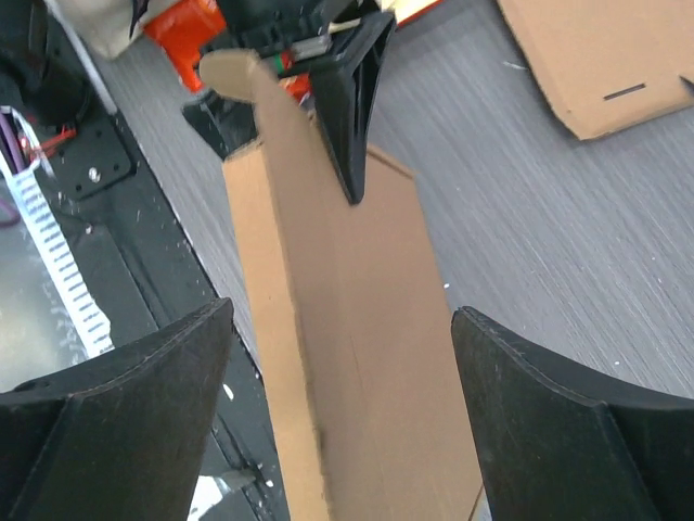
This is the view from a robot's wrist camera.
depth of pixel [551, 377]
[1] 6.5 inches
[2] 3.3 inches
2

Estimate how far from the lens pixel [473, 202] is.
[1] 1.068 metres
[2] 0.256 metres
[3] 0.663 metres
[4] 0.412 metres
4

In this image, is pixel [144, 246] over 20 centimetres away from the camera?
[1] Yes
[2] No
1

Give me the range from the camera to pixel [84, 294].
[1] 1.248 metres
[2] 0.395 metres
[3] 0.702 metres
2

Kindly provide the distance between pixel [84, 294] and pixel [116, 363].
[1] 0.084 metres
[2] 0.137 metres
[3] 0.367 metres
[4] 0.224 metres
3

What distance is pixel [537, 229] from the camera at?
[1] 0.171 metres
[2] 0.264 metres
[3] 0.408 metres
3

